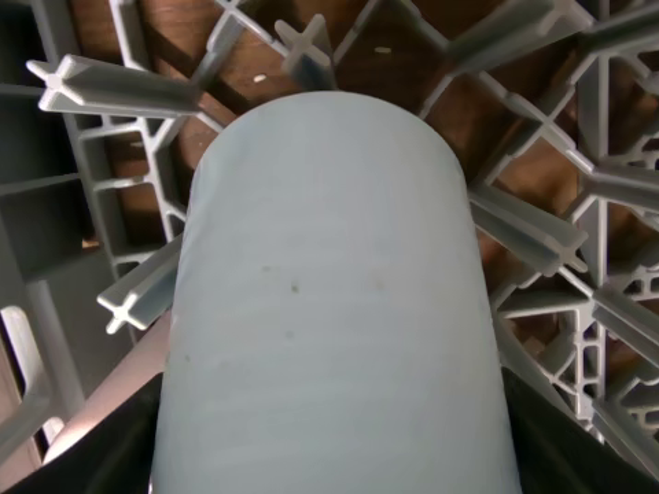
Operator: The point at (363, 229) and the point at (135, 373): which one is nearer to the camera?
Robot: point at (363, 229)
Operator: How much distance separates the camera from the point at (398, 222) (inches)? Round it. Leave out the unit.
Robot: 3
Operator: Could you work out the distance between the point at (639, 404) and the point at (398, 222) (inches)? Round it. Leave out the unit.
Robot: 7
Operator: From the camera's viewpoint, is the point at (639, 404) closer in than the point at (438, 421)?
Robot: No.
Operator: Estimate depth: the point at (136, 240). I need it in inches. Round it. Leave out the unit.
Robot: 8
Operator: From the viewpoint of this shot, is the point at (400, 283) under 2in away?
Robot: No.
